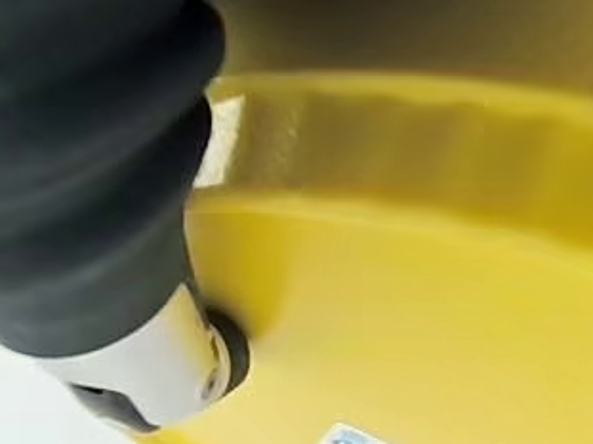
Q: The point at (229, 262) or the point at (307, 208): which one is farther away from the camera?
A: The point at (229, 262).
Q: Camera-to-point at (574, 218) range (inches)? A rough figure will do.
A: Roughly 2 in.
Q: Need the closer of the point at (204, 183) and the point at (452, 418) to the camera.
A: The point at (204, 183).
